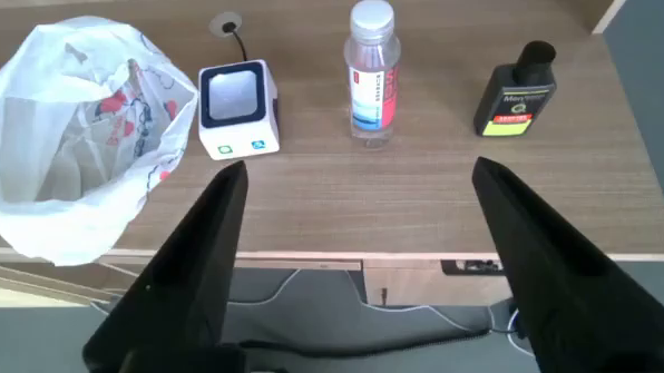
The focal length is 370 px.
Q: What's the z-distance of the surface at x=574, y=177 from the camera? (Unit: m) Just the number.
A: 0.455
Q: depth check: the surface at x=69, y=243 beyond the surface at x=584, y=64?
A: no
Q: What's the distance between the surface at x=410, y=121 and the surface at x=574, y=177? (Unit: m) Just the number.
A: 0.218
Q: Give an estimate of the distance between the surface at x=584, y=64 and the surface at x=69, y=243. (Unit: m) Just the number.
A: 0.746
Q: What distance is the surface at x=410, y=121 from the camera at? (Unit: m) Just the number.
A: 0.510
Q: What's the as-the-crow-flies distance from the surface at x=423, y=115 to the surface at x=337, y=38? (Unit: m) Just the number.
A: 0.204
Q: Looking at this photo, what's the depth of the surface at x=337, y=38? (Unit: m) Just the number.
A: 0.594
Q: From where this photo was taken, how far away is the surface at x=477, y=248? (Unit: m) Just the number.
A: 0.425
